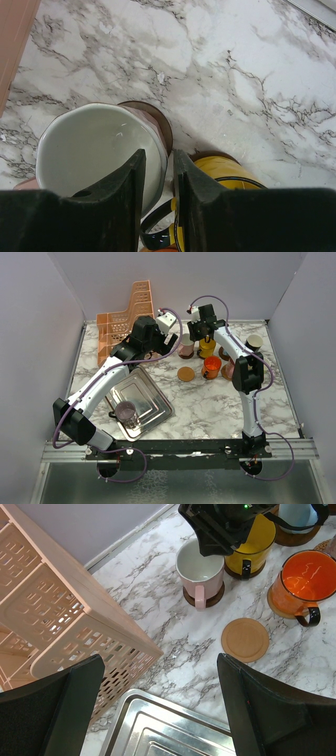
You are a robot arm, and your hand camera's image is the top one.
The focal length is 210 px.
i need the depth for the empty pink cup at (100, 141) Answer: 19 centimeters
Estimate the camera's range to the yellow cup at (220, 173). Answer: 16 centimeters
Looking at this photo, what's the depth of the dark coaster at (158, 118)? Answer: 24 centimeters
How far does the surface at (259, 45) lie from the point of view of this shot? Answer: 24 centimeters
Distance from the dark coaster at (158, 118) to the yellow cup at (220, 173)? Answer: 10 centimeters
